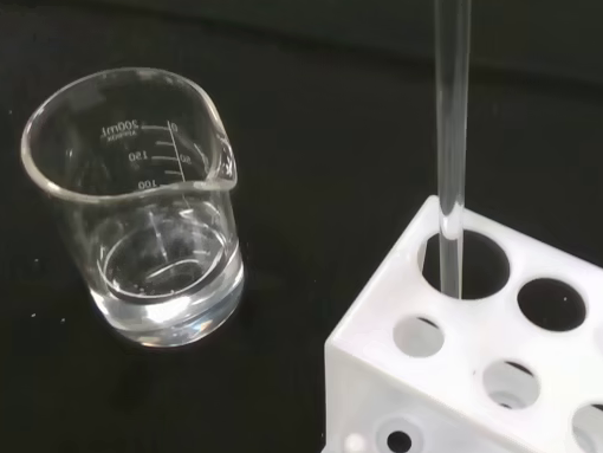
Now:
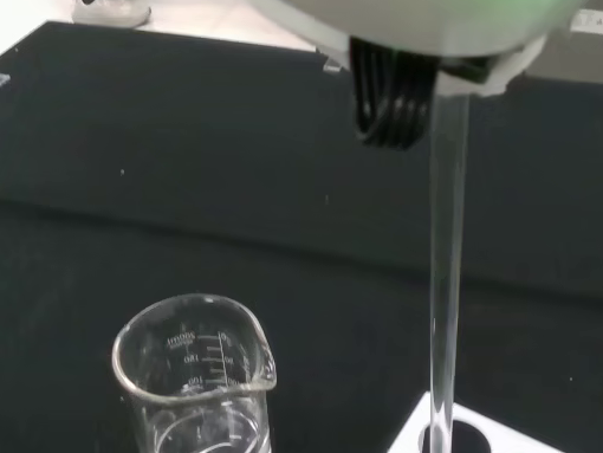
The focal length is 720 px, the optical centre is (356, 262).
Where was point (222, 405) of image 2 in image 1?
[181, 214]
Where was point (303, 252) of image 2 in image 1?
[286, 38]
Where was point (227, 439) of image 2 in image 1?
[191, 255]
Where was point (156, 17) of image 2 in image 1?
out of view
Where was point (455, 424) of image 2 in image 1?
[466, 234]
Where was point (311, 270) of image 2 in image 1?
[295, 59]
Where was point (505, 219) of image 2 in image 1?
out of view
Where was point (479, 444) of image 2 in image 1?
[496, 259]
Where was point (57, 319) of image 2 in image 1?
out of view
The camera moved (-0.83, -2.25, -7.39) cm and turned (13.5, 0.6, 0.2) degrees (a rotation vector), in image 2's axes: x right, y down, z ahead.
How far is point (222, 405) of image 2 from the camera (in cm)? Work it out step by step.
In image 1: (181, 214)
Lens distortion: small
Without the rotation = (181, 214) rotated by (-13.5, -0.6, -0.2) degrees = (171, 386)
Disparity in x = 171 - 222 = -51 px
Pixels from centre = 171 - 356 = -185 px
Depth = (focal length * move right - pixels from centre * move ahead) / disparity = (720 * (-0.83) - (-185) * (-7.39)) / (-51) = (-597.6 - 1367.15) / (-51) = -1964.75 / (-51) = 38.5 cm
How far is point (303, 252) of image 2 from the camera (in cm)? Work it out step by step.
In image 1: (286, 38)
Lens distortion: small
Without the rotation = (286, 38) rotated by (-13.5, -0.6, -0.2) degrees = (281, 215)
Disparity in y = 215 - 252 = -37 px
Pixels from centre = 215 - 262 = -47 px
Depth = (focal length * move down - pixels from centre * move ahead) / disparity = (720 * (-2.25) - (-47) * (-7.39)) / (-37) = (-1620 - 347.33) / (-37) = -1967.33 / (-37) = 53.2 cm
